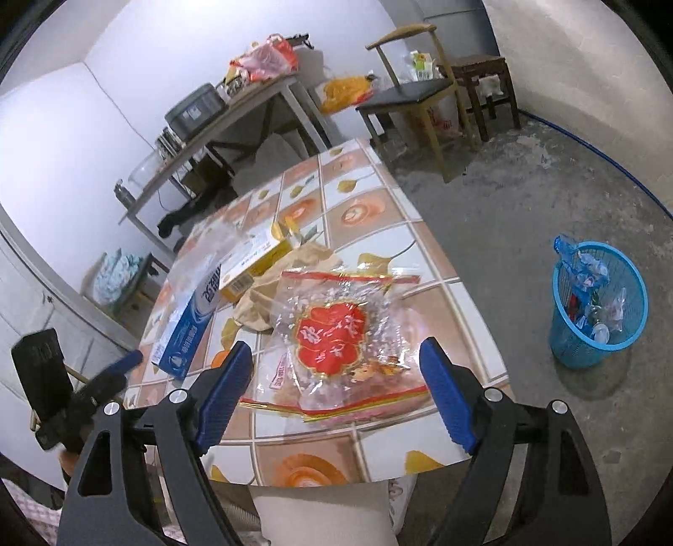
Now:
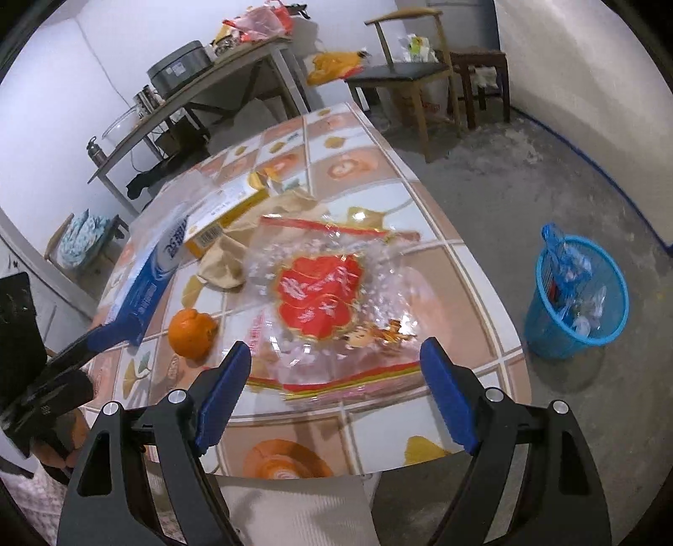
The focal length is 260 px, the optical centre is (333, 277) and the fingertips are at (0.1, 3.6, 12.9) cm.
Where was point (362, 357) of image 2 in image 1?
[367, 387]
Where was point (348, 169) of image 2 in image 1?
[359, 215]
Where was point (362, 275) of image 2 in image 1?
[366, 320]
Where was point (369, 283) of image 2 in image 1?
[373, 325]
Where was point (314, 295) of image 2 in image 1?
[326, 340]
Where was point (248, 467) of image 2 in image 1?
[278, 477]
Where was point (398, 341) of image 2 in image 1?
[395, 374]
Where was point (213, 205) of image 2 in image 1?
[242, 255]
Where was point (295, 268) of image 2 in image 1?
[312, 317]
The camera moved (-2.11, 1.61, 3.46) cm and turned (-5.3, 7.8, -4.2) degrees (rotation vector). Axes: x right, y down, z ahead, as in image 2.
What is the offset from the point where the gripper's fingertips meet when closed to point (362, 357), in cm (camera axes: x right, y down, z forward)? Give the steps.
Same point in image 1: (367, 387)
Lens distortion: small
Corrected for the turn = (367, 387) rotated by (5.3, -7.8, 4.2) degrees = (324, 360)
Disparity in x = 324 − 362 = -38 px
Pixels from centre = 324 − 333 = -9 px
Depth = (focal length × move right − pixels from centre × move ahead) ÷ disparity = (260 × (-2.11) − (-9) × 3.46) ÷ (-38) = (-548.6 − (-31.14)) ÷ (-38) = -517.46 ÷ (-38) = 13.6 cm
Right of the camera ≈ 1.6 cm
Down from the camera ≈ 4.4 cm
Offset = (right, down, depth) − fingertips = (1.6, 4.4, 13.6) − (0.1, 3.6, 12.9) = (1.5, 0.8, 0.7) cm
Between the fingers? yes
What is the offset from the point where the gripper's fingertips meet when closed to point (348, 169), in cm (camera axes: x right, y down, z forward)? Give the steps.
Same point in image 1: (359, 215)
Lens distortion: too large to triangulate
Depth by eye ≈ 27.7 cm
Right of the camera ≈ 1.8 cm
Down from the camera ≈ -12.2 cm
Offset = (right, down, depth) − fingertips = (1.8, -12.2, 27.7) − (0.1, 3.6, 12.9) = (1.7, -15.8, 14.8) cm
Between the fingers? no
